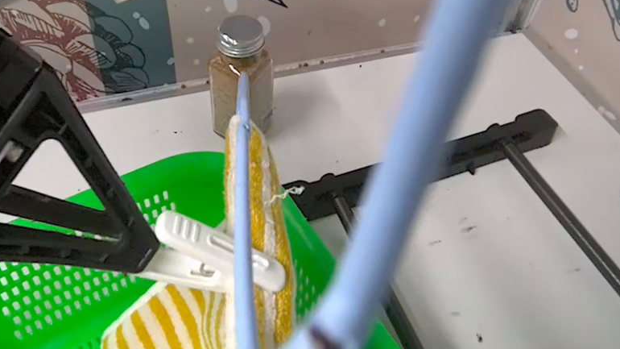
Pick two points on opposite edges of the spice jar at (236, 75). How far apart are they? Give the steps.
Physical span ≈ 5.8 cm
Edge pixels: (208, 75), (271, 75)
Span in pixels = 271 − 208 = 63 px
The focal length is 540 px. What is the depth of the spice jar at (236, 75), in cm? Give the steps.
Distance = focal length × physical span / span in pixels = 540 × 5.8 / 63 = 49.7 cm
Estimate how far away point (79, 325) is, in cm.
41.1
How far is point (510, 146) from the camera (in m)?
0.537
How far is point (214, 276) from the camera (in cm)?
22.0
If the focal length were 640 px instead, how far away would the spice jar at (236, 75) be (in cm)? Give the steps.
Distance = focal length × physical span / span in pixels = 640 × 5.8 / 63 = 58.9 cm
